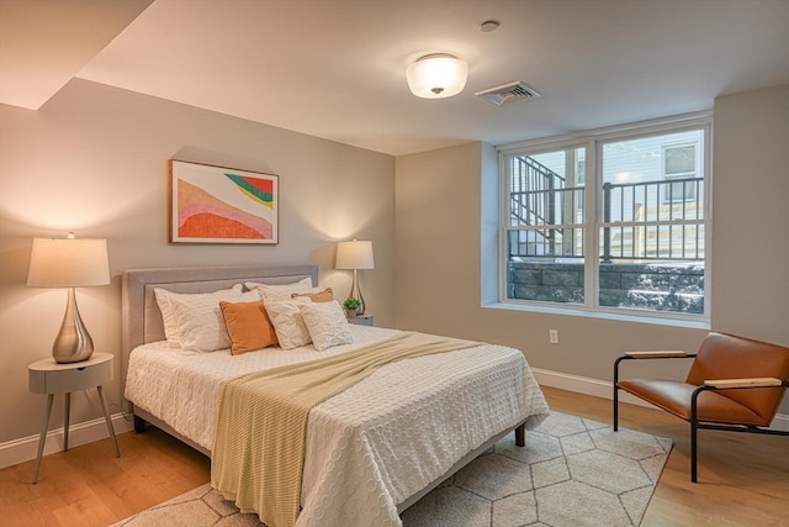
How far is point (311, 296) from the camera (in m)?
3.501
